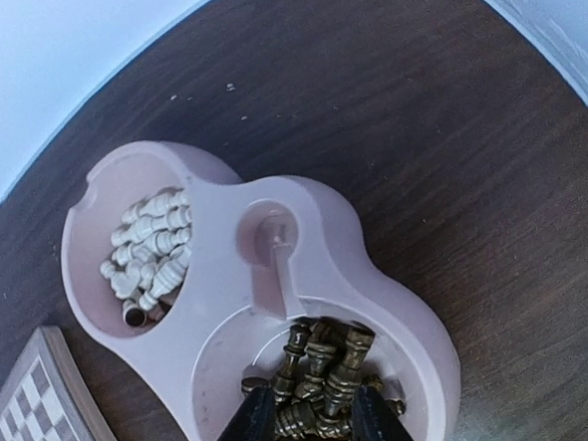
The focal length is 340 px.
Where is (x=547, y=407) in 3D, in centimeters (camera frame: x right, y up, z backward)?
(15.3, -11.5, -14.3)

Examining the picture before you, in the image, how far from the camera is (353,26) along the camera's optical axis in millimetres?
237

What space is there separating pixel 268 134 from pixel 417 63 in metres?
0.120

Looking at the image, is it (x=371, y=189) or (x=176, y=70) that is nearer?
(x=371, y=189)

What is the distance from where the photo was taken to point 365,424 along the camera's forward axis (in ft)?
0.239

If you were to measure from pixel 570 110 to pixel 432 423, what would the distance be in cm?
21.9

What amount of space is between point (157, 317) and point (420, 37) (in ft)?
0.912

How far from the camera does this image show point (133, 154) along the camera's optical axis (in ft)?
0.687

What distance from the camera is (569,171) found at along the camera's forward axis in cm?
16.7

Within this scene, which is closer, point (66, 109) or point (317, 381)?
point (317, 381)

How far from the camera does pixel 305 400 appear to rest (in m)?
0.166

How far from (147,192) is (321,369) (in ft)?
0.587

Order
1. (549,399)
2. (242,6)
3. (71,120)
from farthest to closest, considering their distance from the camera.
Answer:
(71,120) → (242,6) → (549,399)

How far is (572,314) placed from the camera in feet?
0.494

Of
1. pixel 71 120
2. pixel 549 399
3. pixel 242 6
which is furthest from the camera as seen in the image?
pixel 71 120

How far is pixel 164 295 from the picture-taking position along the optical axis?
0.215m

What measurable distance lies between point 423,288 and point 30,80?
441 mm

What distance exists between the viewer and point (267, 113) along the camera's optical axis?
242 millimetres

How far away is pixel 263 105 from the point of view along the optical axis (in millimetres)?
245

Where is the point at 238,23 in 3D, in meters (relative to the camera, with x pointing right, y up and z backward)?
(-0.053, 0.184, -0.276)

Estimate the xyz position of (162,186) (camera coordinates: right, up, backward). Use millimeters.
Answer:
(-97, 25, -237)

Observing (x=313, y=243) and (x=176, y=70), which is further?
(x=176, y=70)

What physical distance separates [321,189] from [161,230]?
127 millimetres
